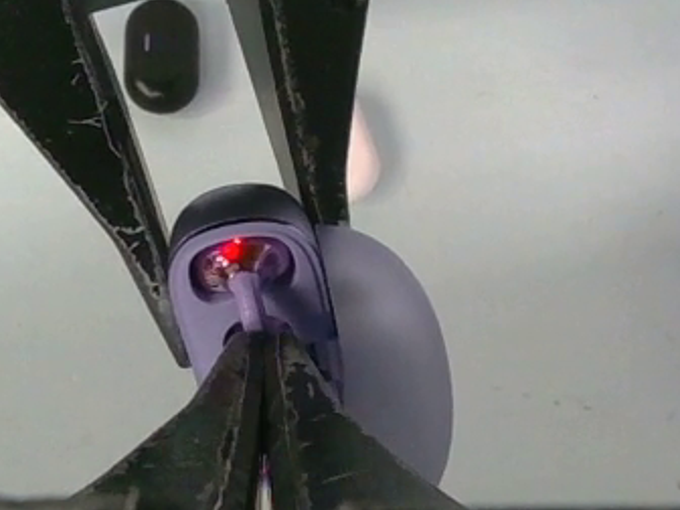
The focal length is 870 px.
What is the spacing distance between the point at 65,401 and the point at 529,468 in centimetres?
22.3

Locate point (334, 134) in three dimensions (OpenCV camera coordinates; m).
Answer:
(-0.001, -0.021, 0.155)

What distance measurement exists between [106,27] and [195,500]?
442mm

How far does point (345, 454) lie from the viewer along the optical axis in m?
0.091

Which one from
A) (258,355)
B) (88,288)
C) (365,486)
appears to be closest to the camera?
(365,486)

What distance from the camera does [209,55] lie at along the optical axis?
0.474 m

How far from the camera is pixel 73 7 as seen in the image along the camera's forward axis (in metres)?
0.125

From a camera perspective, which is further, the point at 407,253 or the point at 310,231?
the point at 407,253

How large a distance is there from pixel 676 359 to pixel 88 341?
298 millimetres

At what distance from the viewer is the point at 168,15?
456 millimetres

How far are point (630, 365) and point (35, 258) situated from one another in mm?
305

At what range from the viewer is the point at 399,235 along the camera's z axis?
458 millimetres

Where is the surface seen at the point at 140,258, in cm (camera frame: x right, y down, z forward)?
(-3.7, 0.1, 15.8)

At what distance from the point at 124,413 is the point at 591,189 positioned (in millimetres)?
276

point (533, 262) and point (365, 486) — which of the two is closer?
point (365, 486)

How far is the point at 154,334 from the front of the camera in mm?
417

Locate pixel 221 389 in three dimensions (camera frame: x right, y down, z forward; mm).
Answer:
(-16, 17, 112)

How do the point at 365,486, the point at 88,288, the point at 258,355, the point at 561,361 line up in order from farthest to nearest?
the point at 561,361
the point at 88,288
the point at 258,355
the point at 365,486

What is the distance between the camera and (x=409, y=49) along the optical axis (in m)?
0.499

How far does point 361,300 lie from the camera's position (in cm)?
14.9

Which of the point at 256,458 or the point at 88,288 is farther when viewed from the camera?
the point at 88,288

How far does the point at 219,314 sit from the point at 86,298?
285mm

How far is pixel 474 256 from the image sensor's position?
0.462 metres
